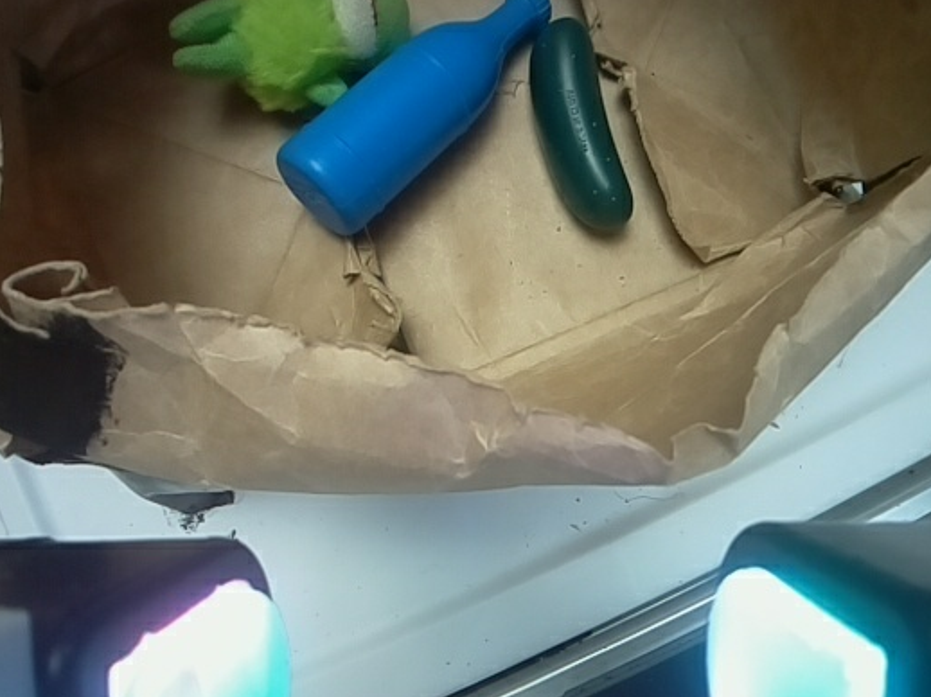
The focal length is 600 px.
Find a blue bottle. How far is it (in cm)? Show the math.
Location: (405, 110)
Edges: (388, 57), (460, 138)
Apparent size = √((460 − 388)² + (138 − 57)²) = 108 px
True size ≈ 3.3 cm
Depth = focal length × true size ÷ apparent size = 600 × 3.3 ÷ 108 = 18.3 cm
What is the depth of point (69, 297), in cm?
7.7
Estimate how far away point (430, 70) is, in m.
0.179
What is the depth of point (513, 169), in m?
0.208
